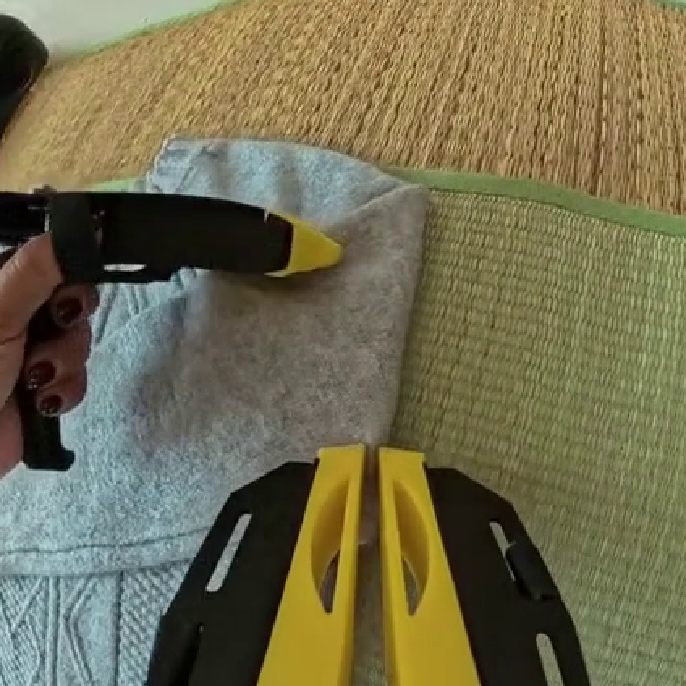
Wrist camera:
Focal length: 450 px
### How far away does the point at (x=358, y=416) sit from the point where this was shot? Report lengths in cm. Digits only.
22.4

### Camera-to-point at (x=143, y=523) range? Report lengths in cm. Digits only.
24.9

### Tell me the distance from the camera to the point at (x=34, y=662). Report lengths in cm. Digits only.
24.2

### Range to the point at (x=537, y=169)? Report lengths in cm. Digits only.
27.3

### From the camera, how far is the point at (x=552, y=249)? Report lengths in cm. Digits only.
24.7

